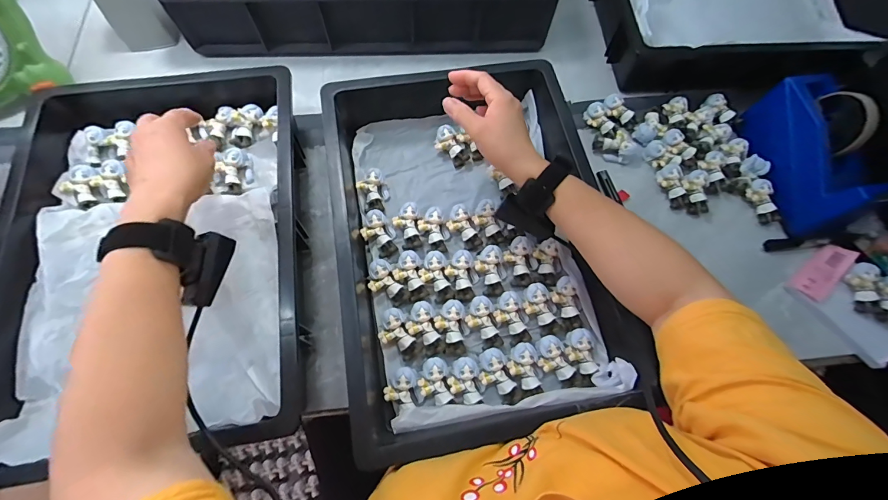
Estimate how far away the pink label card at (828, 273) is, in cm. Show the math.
Edge pixels: (841, 247), (805, 295)
Real span ≈ 7.9 cm
Span in the image = sqrt((841 - 805)^2 + (295 - 247)^2) = 60 px
Focal length ≈ 380 px
Distance = focal length * real span / span in the image = 380 * 7.9 / 60 = 50.0 cm
